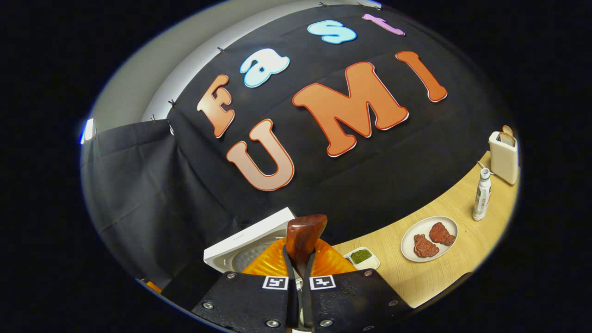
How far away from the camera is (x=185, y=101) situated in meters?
0.640

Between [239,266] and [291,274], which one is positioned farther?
[239,266]

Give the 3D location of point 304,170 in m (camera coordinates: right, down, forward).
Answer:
(0.028, 0.006, 0.608)

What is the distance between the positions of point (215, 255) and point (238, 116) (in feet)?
2.020

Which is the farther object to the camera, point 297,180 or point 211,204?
point 211,204

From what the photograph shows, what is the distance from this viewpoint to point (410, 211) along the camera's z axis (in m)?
0.543

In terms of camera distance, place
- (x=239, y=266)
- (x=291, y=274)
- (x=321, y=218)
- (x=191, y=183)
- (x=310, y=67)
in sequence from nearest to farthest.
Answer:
1. (x=291, y=274)
2. (x=321, y=218)
3. (x=239, y=266)
4. (x=310, y=67)
5. (x=191, y=183)

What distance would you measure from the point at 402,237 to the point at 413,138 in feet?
1.408

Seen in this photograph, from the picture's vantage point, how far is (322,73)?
0.454 m

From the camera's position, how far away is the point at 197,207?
2.069ft

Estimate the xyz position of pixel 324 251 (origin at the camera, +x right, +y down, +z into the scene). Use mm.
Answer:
(22, 77, 104)

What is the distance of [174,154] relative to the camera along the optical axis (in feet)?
2.216

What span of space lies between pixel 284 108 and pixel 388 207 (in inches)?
26.08

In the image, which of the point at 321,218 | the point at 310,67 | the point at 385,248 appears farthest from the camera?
the point at 310,67

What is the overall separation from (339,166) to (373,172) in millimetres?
145

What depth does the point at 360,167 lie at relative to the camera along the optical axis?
545mm

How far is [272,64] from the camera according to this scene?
47.5 cm

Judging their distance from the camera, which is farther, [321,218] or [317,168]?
[317,168]

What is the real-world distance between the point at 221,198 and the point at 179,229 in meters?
0.344

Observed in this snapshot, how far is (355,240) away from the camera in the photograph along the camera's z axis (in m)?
0.550

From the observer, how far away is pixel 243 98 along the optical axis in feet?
1.838

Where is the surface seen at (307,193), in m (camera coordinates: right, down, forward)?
(0.044, 0.119, 0.643)

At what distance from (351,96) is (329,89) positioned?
0.088 metres
